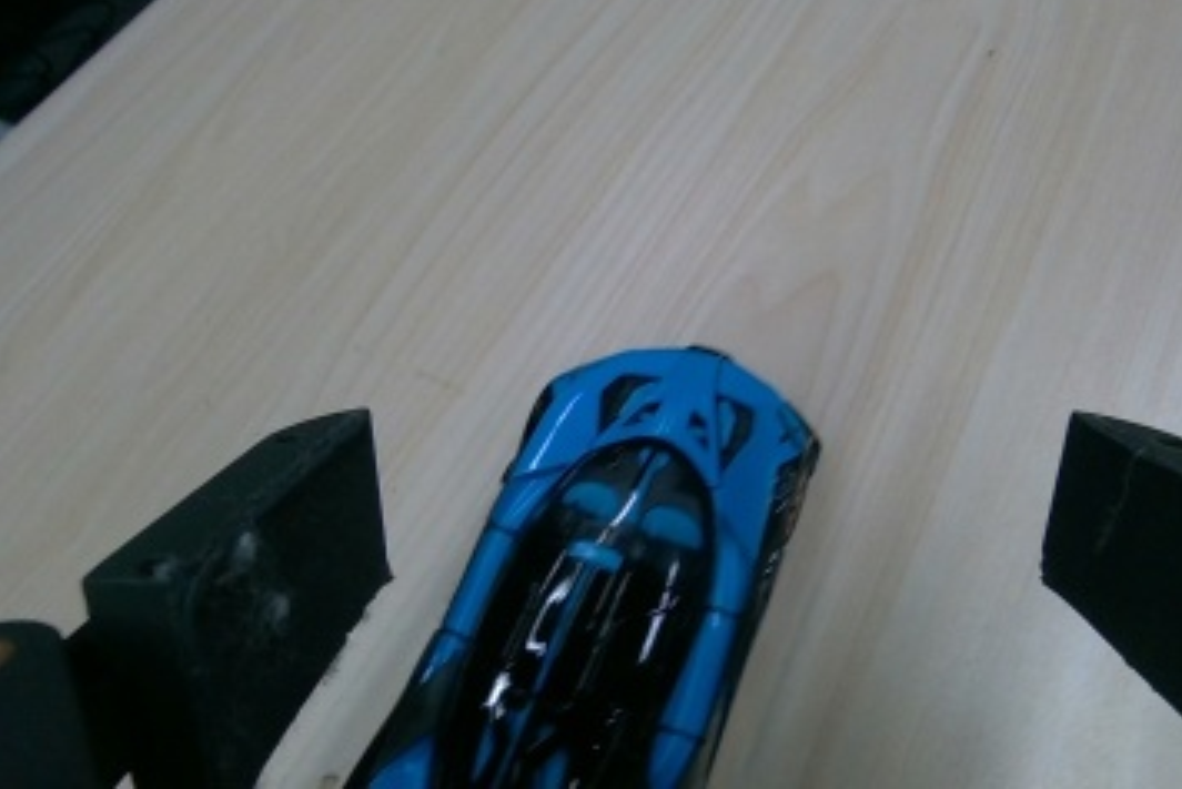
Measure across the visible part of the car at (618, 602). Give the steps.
Actual size ≈ 6.3 cm
Edge pixels: (479, 537), (744, 662)
Size in the image = √((744 - 479)² + (662 - 537)²) = 293 px
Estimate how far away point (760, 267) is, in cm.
21.5
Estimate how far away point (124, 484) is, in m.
0.225
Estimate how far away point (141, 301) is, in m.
0.261
